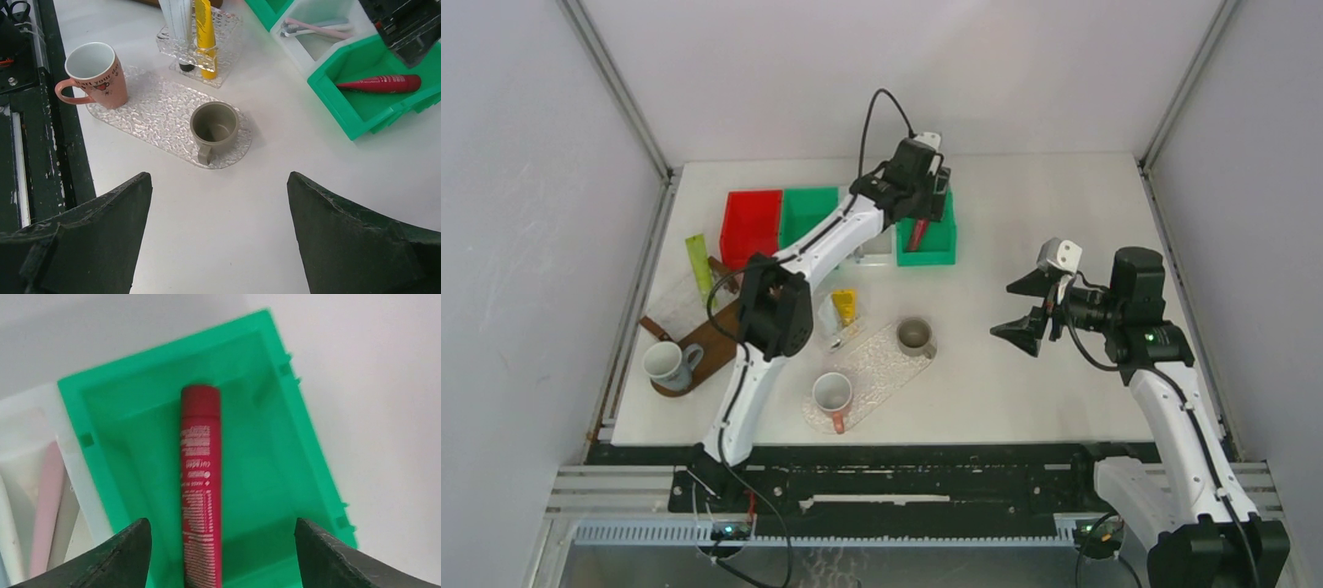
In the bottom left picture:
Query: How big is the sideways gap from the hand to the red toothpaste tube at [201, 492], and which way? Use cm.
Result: left: 1.5
